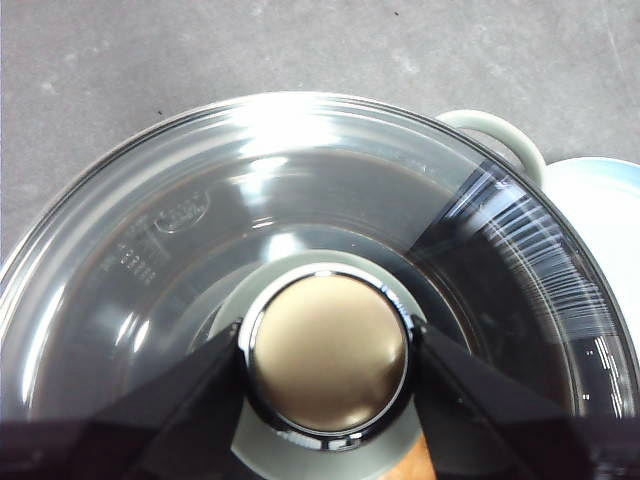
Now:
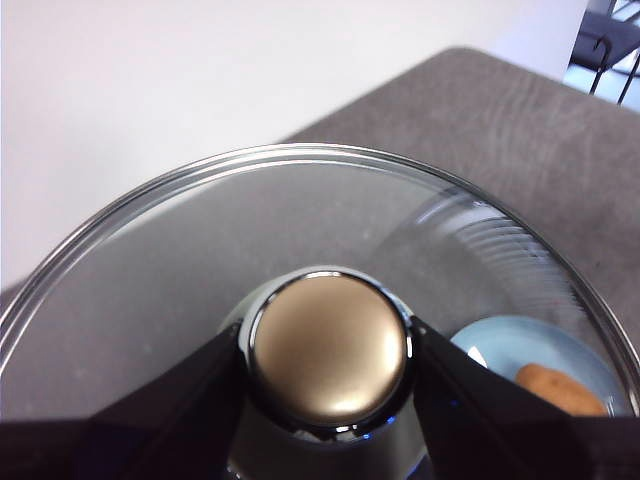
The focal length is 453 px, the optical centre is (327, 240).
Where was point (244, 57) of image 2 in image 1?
out of view
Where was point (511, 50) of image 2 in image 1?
out of view
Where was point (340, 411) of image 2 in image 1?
moved
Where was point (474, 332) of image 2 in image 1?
[562, 171]
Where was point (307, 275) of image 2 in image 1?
moved
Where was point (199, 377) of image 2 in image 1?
on the gripper
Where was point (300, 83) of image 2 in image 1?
out of view
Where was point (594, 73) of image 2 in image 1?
out of view
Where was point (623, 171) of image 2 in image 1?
out of view
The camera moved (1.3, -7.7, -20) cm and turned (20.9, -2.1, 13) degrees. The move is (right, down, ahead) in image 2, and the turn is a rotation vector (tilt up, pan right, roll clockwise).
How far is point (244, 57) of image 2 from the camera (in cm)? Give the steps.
Match in image 1: out of view, so can't triangulate
Depth by eye ≈ 71.6 cm
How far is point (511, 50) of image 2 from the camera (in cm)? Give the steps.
Match in image 1: out of view, so can't triangulate
Depth by eye ≈ 129.9 cm
